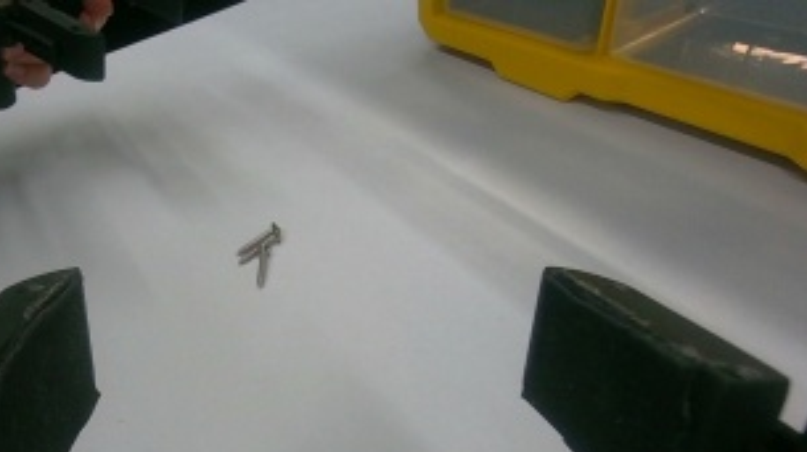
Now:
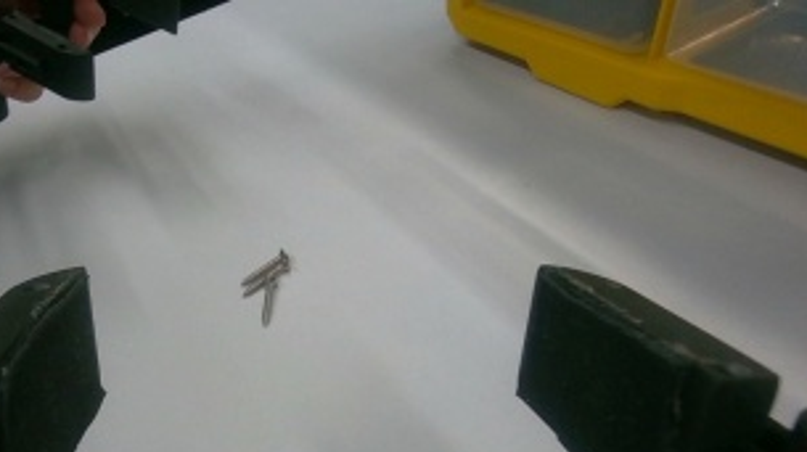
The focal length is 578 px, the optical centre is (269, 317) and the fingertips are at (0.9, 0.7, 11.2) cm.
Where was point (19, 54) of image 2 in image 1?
[35, 35]
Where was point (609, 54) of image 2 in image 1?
[561, 52]
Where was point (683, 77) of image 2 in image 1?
[627, 72]
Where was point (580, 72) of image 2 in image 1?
[538, 70]
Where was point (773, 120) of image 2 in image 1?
[705, 107]
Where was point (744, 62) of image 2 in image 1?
[680, 58]
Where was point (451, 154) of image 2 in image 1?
[426, 142]
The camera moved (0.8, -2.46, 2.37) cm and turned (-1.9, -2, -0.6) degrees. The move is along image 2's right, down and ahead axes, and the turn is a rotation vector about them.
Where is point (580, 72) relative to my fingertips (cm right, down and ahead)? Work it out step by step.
In image 1: (538, 70)
Lens distortion: small
With the camera's turn undone = (538, 70) rotated by (1.9, 2, 0.6) degrees = (570, 45)
Disparity in y = 45 - 72 = -27 px
Pixels from centre = 45 - 317 = -272 px
Depth = (focal length * move down - pixels from centre * move ahead) / disparity = (578 * (-2.46) - (-272) * 2.37) / (-27) = (-1421.88 - (-644.64)) / (-27) = -777.24 / (-27) = 28.8 cm
Right of the camera ~ 15.8 cm
Down from the camera ~ -12.3 cm
Offset = (right, down, depth) - fingertips = (15.8, -12.3, 28.8) - (0.9, 0.7, 11.2) = (14.9, -13.0, 17.6) cm
Would the fingertips close on that exact spot? no
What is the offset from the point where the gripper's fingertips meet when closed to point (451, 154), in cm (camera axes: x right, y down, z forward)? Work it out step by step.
In image 1: (426, 142)
Lens distortion: small
With the camera's turn undone = (426, 142) rotated by (1.9, 2, 0.6) degrees = (452, 121)
Disparity in y = 121 - 154 = -33 px
Pixels from centre = 121 - 317 = -196 px
Depth = (focal length * move down - pixels from centre * move ahead) / disparity = (578 * (-2.46) - (-196) * 2.37) / (-33) = (-1421.88 - (-464.52)) / (-33) = -957.36 / (-33) = 29.0 cm
Right of the camera = (x - centre x) * depth / focal length = (451 - 269) * 29.0 / 578 = 9.1 cm
Down from the camera = (y - centre y) * depth / focal length = (154 - 317) * 29.0 / 578 = -8.2 cm
Offset = (right, down, depth) - fingertips = (9.1, -8.2, 29.0) - (0.9, 0.7, 11.2) = (8.2, -8.9, 17.8) cm
Would the fingertips close on that exact spot? no
